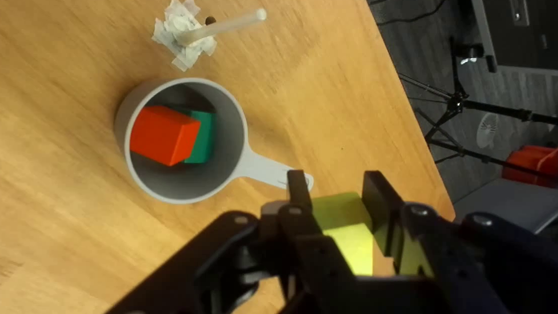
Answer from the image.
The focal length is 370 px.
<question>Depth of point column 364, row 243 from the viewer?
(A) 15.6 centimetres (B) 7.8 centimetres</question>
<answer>A</answer>
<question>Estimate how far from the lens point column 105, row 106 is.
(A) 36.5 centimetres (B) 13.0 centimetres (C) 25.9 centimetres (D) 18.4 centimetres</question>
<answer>C</answer>
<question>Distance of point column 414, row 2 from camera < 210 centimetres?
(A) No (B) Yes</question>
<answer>B</answer>
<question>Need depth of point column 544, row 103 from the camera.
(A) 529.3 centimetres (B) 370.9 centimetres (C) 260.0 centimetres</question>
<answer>C</answer>
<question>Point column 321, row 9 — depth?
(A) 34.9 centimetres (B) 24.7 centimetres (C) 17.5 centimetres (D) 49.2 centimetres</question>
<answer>A</answer>
